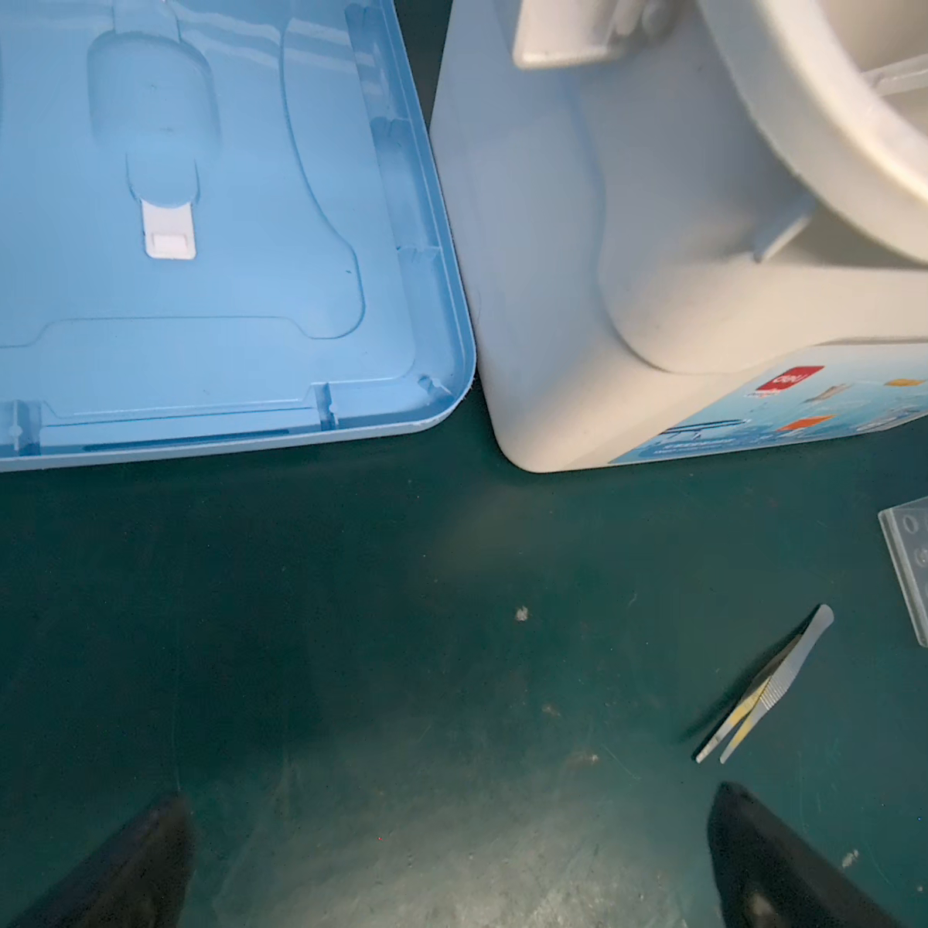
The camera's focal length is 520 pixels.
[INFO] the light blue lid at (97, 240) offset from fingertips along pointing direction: 166 millimeters
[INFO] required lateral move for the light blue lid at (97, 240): left
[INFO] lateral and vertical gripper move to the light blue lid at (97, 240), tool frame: left by 136 millimeters / up by 79 millimeters
